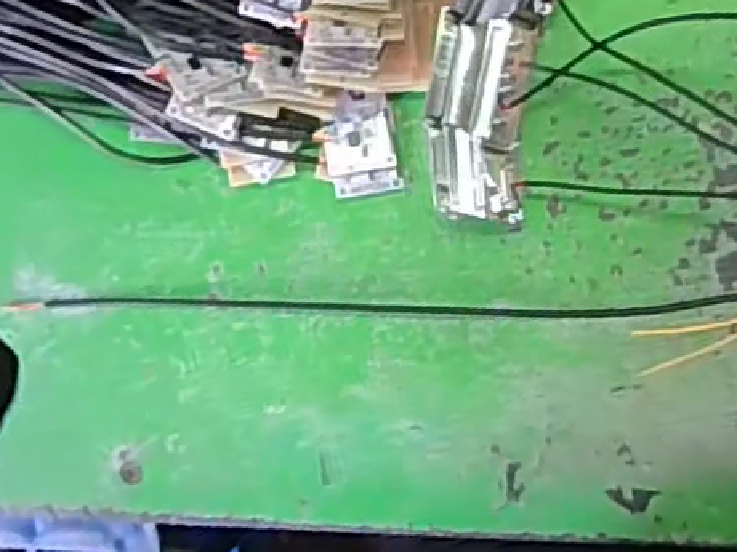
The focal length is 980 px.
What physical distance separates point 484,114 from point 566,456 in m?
0.131

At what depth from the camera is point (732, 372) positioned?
1.132 ft

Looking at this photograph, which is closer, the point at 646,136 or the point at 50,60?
the point at 646,136

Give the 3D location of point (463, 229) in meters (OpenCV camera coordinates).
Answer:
(0.036, -0.017, 0.364)

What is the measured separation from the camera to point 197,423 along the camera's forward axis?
0.399 metres

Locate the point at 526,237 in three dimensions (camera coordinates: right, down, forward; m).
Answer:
(0.059, -0.014, 0.360)

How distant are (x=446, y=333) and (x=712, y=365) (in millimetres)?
100

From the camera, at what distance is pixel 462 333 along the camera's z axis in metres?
0.370

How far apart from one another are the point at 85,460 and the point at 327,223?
13.9 centimetres

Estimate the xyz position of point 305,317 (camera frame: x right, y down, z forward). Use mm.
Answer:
(-23, 16, 384)

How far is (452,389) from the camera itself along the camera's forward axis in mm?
372

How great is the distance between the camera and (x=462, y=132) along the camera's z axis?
352 mm

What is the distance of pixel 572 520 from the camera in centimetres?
36.6

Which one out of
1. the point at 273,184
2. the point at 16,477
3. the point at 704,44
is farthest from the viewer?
the point at 16,477

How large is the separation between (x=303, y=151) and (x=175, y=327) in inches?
3.41

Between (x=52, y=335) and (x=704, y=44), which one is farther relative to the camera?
(x=52, y=335)

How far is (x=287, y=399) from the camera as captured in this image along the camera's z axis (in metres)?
0.389

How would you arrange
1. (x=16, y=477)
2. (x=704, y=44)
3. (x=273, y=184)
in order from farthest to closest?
1. (x=16, y=477)
2. (x=273, y=184)
3. (x=704, y=44)

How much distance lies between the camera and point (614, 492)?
36.0 cm

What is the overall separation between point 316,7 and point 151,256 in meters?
0.122

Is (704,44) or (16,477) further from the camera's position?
(16,477)

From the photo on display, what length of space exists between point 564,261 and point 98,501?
0.211 meters

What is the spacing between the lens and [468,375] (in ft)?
1.214
